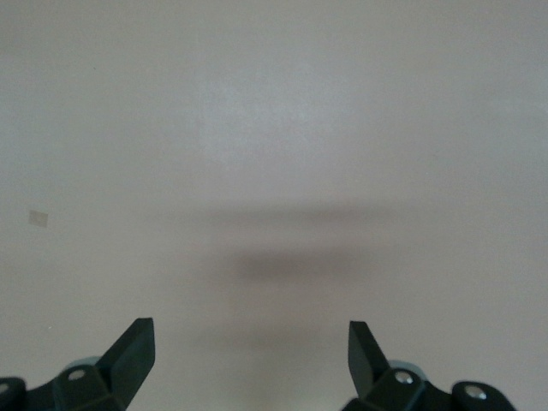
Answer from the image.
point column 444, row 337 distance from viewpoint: 579 mm.
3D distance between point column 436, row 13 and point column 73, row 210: 654 mm.
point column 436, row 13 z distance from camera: 503 mm.
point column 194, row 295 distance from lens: 565 mm.
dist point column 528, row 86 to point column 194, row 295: 639 mm.
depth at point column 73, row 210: 541 mm.
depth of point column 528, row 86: 519 mm.
